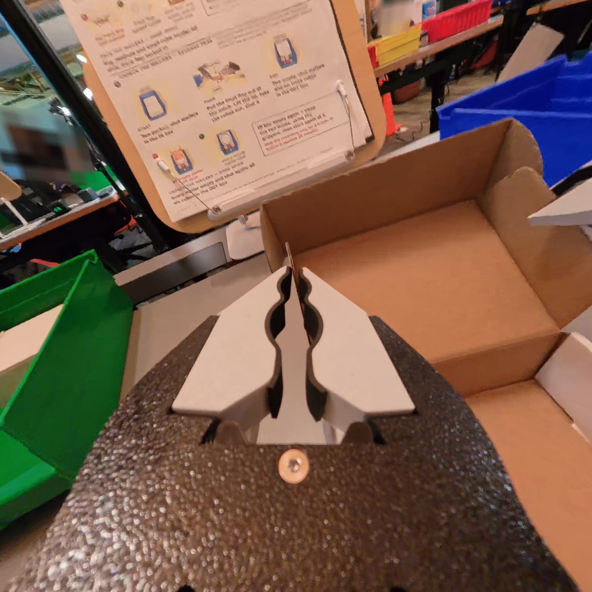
I want to know how far the open mailer box @ (416, 288) is from the camera.
0.165 m.
Please report the distance between the lens and point (557, 358).
0.153 m.
I need the actual distance from the open mailer box @ (416, 288) to point (574, 543), not the on-screen one.
0.148 m.
the depth at point (574, 543)?
0.125 m.
